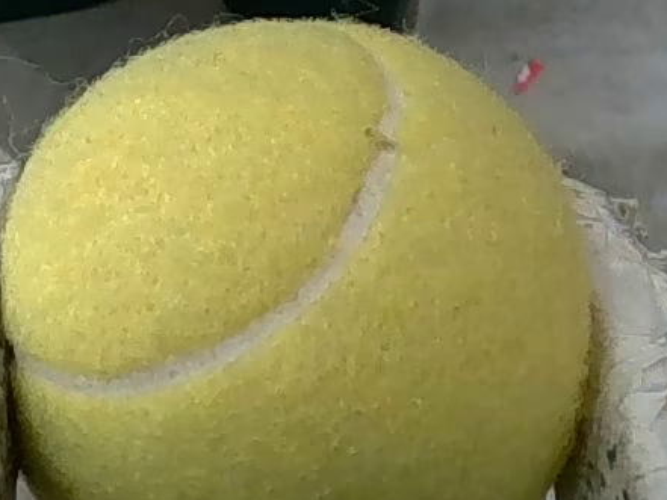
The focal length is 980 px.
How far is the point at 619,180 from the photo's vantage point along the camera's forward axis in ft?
3.506

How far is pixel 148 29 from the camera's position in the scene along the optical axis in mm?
1193

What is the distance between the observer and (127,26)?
1.196 m

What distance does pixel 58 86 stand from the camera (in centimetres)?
111.6

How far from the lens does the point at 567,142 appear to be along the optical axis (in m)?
1.105

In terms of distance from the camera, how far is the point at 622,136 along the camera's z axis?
3.676 feet

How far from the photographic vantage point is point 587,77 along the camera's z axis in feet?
3.893
